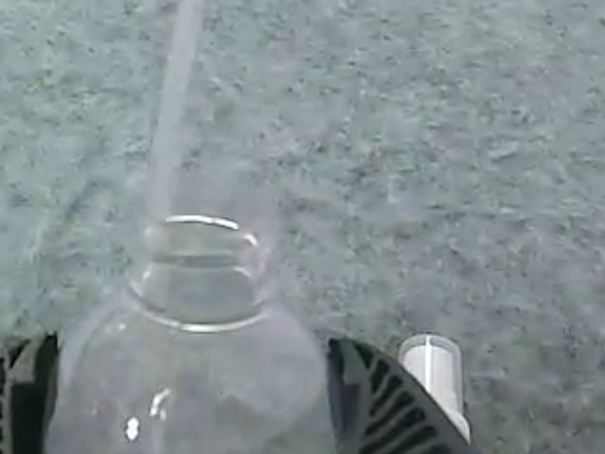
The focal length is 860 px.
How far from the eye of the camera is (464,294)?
0.26 metres

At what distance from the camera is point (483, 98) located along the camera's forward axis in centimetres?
30.3

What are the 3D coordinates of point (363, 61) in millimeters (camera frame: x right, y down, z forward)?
(21, -58, 300)

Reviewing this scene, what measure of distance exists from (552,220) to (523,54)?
0.242ft

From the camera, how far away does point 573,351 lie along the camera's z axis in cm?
25.3

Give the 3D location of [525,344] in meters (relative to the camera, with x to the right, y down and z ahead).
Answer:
(0.062, 0.033, 0.250)

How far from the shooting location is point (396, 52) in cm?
30.6

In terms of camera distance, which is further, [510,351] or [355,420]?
[510,351]

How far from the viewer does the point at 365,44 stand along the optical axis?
1.002 feet

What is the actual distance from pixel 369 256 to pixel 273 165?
41 millimetres

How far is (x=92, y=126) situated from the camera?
0.26 metres

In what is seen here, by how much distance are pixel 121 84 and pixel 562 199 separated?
14.6 cm

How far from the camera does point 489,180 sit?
11.11 inches

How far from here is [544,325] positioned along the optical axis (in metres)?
0.26

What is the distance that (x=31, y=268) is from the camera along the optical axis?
0.23m

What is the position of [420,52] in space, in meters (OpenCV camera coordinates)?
(0.042, -0.062, 0.309)

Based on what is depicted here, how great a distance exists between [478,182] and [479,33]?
2.80 inches

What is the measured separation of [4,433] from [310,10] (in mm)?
232

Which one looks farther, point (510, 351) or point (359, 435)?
point (510, 351)

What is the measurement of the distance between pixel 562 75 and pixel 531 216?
0.07 metres

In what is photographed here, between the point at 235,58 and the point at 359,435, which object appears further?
the point at 235,58
